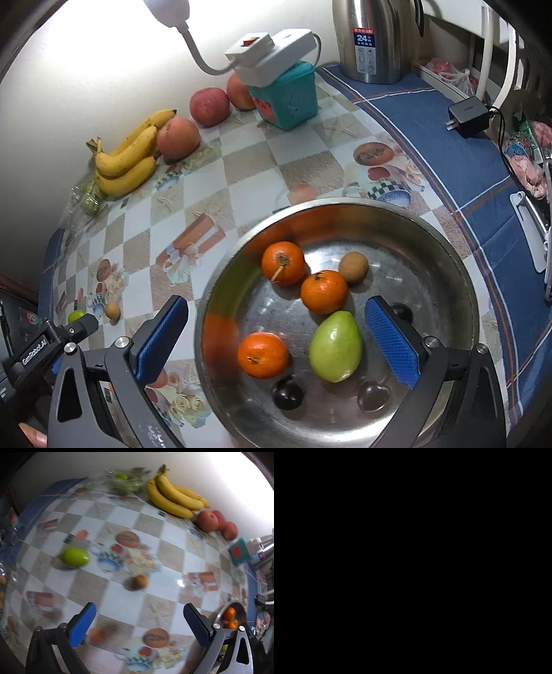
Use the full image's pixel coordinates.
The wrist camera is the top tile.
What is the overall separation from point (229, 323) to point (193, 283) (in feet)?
0.223

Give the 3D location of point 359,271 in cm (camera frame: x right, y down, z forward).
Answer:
(6.7, 2.8, 15.6)

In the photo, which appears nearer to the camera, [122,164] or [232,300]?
[232,300]

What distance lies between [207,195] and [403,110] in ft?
1.055

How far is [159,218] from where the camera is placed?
272 millimetres

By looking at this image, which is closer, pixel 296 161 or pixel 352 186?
pixel 352 186

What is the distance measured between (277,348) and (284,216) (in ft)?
0.353

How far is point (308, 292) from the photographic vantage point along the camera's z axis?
15.4 centimetres

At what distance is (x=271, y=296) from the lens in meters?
0.188

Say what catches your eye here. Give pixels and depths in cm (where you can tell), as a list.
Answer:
- green pear-shaped fruit [335,346]: 12.6 cm
- steel bowl [459,283]

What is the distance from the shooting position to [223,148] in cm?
29.2

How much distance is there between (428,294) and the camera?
145 mm

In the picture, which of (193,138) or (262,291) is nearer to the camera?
(262,291)

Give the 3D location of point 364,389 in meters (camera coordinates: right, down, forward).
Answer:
(0.075, 0.128, 0.132)

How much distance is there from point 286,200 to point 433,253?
0.155 m

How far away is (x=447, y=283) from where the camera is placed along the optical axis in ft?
0.426

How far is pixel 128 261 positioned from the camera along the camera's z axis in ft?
0.851

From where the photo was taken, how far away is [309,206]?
7.03 inches
